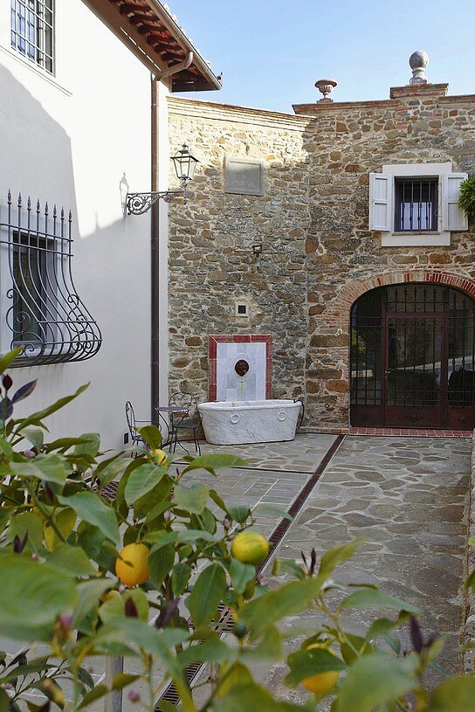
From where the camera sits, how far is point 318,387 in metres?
9.92

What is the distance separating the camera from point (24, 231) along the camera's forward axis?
5.26m

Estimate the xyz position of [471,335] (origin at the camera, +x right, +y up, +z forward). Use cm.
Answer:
(360, 31, 973)

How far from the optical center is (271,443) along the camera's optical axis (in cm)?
899

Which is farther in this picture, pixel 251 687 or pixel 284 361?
pixel 284 361

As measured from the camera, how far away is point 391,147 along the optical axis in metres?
9.68

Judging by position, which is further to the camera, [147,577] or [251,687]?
[147,577]

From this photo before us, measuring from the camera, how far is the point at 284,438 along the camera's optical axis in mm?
9118

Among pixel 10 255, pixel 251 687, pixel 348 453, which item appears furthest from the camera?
pixel 348 453

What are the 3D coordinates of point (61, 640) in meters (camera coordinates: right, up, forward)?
(-0.13, -0.21, 0.48)

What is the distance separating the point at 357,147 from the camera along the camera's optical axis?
9.76m

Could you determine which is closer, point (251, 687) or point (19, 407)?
point (251, 687)

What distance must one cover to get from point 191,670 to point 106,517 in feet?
8.81

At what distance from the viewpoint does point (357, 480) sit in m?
6.75

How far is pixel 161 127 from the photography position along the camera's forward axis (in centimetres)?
825

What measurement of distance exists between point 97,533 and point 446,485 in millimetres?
6119

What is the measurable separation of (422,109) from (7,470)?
1005 cm

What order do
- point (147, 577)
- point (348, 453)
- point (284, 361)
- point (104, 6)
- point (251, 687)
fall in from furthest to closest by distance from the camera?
point (284, 361) → point (348, 453) → point (104, 6) → point (147, 577) → point (251, 687)

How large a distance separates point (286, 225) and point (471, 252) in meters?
2.79

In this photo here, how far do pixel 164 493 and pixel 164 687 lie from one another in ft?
7.95

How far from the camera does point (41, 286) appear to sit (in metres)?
5.67

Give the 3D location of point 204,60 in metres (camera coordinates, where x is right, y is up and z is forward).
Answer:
(-0.41, 3.76, 8.10)

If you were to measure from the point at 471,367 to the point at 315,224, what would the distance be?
10.7 ft
